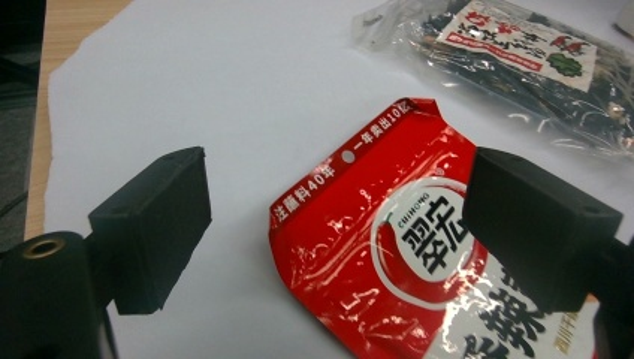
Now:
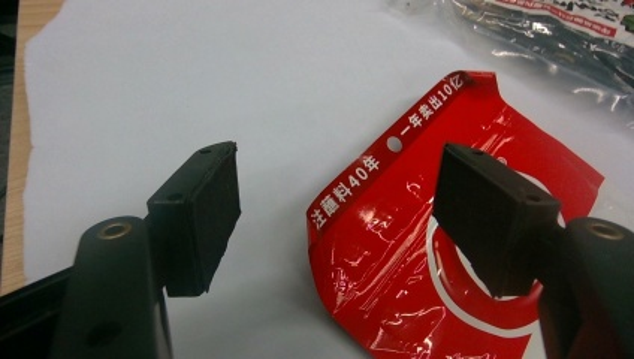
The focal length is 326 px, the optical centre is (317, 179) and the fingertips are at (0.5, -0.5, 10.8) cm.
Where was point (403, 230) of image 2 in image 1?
[353, 225]
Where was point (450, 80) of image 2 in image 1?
[398, 105]
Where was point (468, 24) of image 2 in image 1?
[422, 59]
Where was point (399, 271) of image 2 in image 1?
[348, 257]
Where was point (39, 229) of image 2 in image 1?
[57, 223]
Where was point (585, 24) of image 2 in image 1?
[517, 60]
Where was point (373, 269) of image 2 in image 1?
[325, 255]
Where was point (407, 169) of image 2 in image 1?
[358, 177]
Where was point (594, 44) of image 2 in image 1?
[523, 77]
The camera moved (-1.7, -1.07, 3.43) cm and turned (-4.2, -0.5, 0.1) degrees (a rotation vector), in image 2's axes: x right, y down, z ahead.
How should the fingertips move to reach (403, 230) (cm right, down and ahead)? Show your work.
Same point in image 1: (353, 225)
Lens distortion: small
Corrected for the turn = (353, 225) rotated by (4.2, 0.5, -0.1) degrees = (356, 201)
Disparity in x = 356 - 403 = -47 px
Pixels from centre = 356 - 317 = 39 px
Depth = (focal length · move right - pixels from centre · move ahead) / disparity = (326 · (-1.7) - 39 · 3.43) / (-47) = (-554.2 - 133.77) / (-47) = -687.97 / (-47) = 14.6 cm
Right of the camera = (x - centre x) · depth / focal length = (403 - 317) · 14.6 / 326 = 3.9 cm
Down from the camera = (y - centre y) · depth / focal length = (230 - 179) · 14.6 / 326 = 2.3 cm
Offset = (right, down, depth) - fingertips = (3.9, 2.3, 14.6) - (0.5, -0.5, 10.8) = (3.4, 2.8, 3.8) cm
Is that point where the fingertips would close? no
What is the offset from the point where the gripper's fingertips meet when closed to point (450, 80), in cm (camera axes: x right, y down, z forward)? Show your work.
Same point in image 1: (398, 105)
Lens distortion: small
Corrected for the turn = (398, 105) rotated by (4.2, 0.5, -0.1) degrees = (403, 79)
Disparity in x = 403 - 450 = -47 px
Pixels from centre = 403 - 317 = 86 px
Depth = (focal length · move right - pixels from centre · move ahead) / disparity = (326 · (-1.7) - 86 · 3.43) / (-47) = (-554.2 - 294.98) / (-47) = -849.18 / (-47) = 18.1 cm
Right of the camera ≈ 7.5 cm
Down from the camera ≈ -5.6 cm
Offset = (right, down, depth) - fingertips = (7.5, -5.6, 18.1) - (0.5, -0.5, 10.8) = (7.0, -5.1, 7.3) cm
Is that point where the fingertips would close? no
